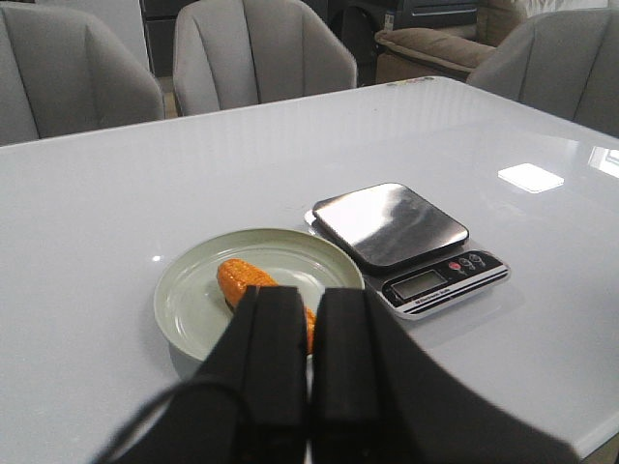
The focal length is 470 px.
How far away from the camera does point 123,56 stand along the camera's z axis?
3.435ft

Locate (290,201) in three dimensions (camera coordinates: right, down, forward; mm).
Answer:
(-27, -12, 648)

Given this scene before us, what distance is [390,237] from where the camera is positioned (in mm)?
511

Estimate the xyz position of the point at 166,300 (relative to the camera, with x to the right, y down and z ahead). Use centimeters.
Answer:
(-13.5, 8.4, 44.6)

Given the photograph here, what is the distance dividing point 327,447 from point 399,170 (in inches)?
26.68

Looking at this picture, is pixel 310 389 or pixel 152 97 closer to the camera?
pixel 310 389

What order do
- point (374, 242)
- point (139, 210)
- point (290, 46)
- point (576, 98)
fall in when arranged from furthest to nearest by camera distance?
point (290, 46)
point (576, 98)
point (139, 210)
point (374, 242)

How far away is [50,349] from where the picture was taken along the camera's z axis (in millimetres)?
422

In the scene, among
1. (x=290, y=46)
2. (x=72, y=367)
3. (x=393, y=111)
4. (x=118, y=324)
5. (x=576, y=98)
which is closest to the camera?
(x=72, y=367)

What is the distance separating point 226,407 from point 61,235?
1.895ft

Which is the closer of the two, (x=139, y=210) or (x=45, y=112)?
(x=139, y=210)

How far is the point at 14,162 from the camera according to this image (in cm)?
73.5

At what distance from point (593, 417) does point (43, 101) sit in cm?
112.5

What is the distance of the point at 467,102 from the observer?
1008 millimetres

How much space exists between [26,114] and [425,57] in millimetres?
1366

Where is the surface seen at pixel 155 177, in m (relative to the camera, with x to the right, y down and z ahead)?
(-0.229, -0.049, 0.703)

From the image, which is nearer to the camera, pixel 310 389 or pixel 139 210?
pixel 310 389

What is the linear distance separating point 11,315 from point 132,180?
0.912 feet

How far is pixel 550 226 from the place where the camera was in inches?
23.85

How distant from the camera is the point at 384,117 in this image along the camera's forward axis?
3.042 ft

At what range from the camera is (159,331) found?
1.441ft

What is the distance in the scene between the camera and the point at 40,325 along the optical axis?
1.464ft

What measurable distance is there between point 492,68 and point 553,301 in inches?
30.41
